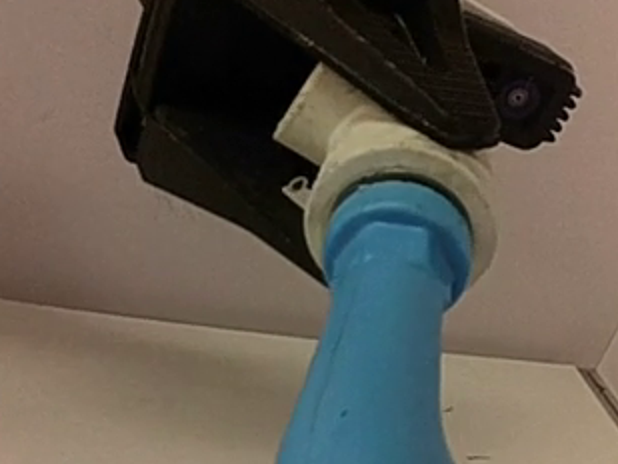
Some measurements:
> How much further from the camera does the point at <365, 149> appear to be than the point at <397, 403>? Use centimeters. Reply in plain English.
by 4.6 centimetres
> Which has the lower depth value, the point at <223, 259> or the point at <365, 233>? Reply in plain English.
The point at <365, 233>, it seems.
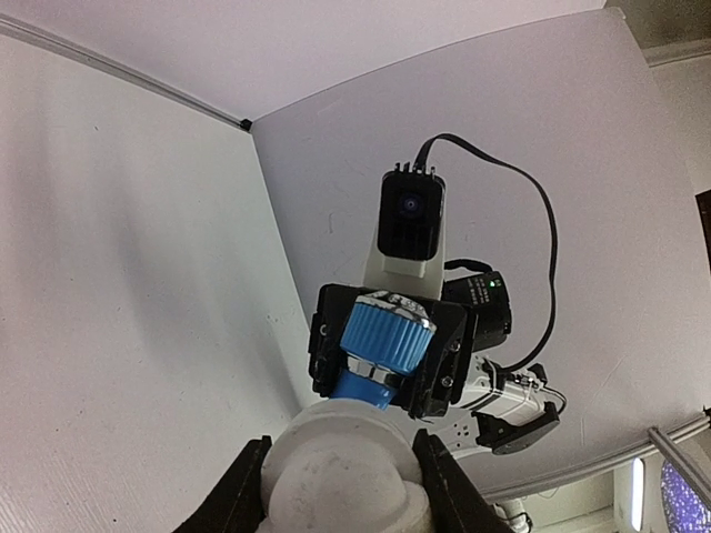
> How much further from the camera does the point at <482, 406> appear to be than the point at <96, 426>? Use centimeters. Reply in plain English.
by 11.1 centimetres
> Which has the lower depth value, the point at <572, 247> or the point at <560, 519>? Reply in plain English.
The point at <572, 247>, it seems.
